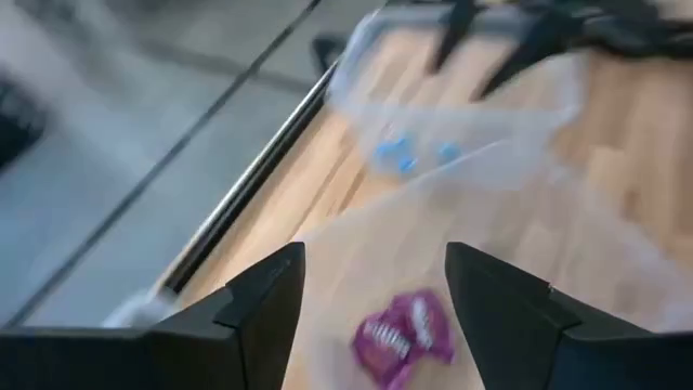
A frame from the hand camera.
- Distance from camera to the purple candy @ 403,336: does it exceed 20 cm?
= Yes
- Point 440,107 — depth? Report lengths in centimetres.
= 56.4
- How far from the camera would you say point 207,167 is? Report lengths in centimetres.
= 187.6
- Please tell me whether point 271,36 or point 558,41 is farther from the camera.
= point 271,36
